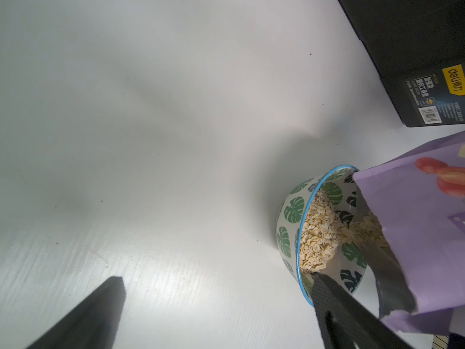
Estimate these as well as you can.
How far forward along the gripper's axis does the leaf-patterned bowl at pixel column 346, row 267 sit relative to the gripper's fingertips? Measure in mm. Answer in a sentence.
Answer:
Only counting the approach direction, the leaf-patterned bowl at pixel column 346, row 267 is forward of the fingertip plane by 79 millimeters.
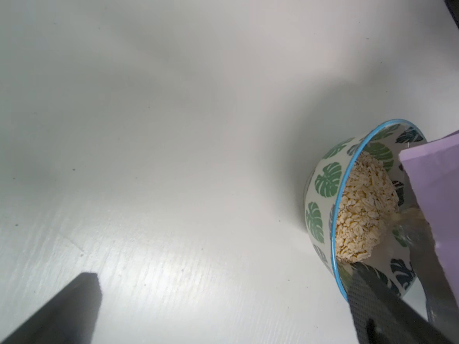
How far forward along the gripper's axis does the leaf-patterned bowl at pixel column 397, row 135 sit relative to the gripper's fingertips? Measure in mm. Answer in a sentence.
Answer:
Only counting the approach direction, the leaf-patterned bowl at pixel column 397, row 135 is forward of the fingertip plane by 96 millimeters.
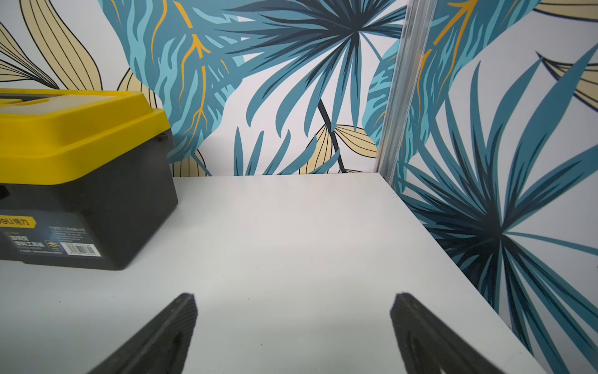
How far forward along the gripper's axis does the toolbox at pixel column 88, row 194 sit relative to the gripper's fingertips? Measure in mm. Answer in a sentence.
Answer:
Only counting the approach direction, the toolbox at pixel column 88, row 194 is forward of the fingertip plane by 116 millimeters.
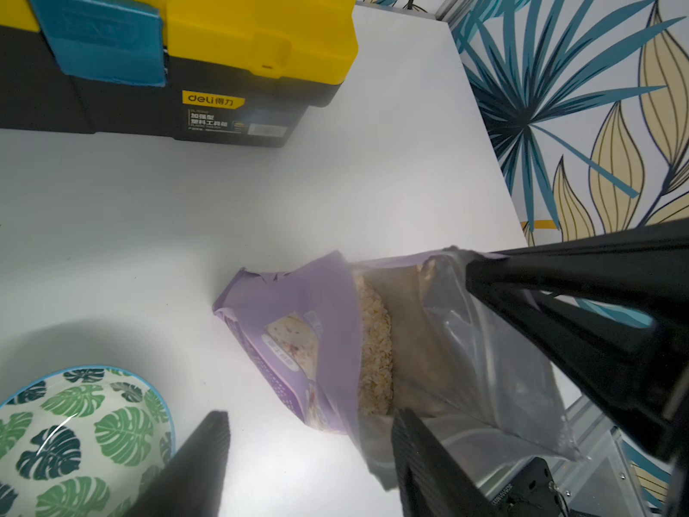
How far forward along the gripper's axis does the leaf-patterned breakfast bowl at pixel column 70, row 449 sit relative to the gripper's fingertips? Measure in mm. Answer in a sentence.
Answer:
Only counting the approach direction, the leaf-patterned breakfast bowl at pixel column 70, row 449 is forward of the fingertip plane by 76 millimeters.
